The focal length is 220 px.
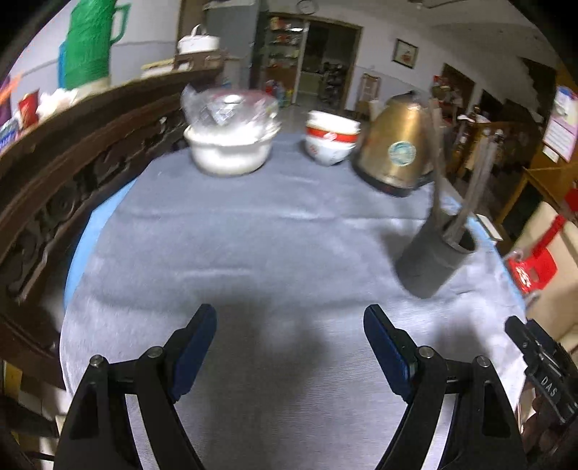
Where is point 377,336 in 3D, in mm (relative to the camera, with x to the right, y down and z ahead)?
(42, 40, 91)

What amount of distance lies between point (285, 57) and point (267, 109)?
13.927ft

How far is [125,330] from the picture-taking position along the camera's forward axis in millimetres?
178

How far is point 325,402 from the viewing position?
168mm

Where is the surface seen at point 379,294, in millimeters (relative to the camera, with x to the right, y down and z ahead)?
(115, 58, 258)

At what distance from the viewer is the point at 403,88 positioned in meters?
3.04

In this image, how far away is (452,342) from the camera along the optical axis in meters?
0.22

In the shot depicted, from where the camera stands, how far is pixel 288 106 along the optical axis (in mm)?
3498

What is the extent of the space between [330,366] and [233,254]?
6.80 inches

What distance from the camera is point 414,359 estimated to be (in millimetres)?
65

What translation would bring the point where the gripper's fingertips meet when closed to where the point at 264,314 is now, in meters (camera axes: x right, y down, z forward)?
(-0.023, 0.034, 0.092)

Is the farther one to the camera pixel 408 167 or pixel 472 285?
pixel 408 167

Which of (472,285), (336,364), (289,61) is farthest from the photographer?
(289,61)

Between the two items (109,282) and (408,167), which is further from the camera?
(408,167)

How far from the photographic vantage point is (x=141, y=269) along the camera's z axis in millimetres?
233

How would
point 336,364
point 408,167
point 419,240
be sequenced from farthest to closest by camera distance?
point 408,167, point 419,240, point 336,364

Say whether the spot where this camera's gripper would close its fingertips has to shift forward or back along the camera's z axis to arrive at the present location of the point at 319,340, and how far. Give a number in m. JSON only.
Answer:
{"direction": "forward", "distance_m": 0.080}

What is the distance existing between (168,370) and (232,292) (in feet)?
0.58

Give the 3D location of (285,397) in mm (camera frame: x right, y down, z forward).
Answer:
(-2, 134, 168)

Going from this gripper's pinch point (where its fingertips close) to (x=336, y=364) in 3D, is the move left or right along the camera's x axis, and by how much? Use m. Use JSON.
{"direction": "right", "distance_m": 0.048}

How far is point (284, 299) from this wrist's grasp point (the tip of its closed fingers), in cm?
11.0

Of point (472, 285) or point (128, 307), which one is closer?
point (128, 307)

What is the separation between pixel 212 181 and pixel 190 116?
0.13 metres

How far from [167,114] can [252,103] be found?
29.6 centimetres

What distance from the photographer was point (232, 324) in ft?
0.69

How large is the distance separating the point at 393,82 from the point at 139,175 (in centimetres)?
464.5

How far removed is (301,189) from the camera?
0.39m
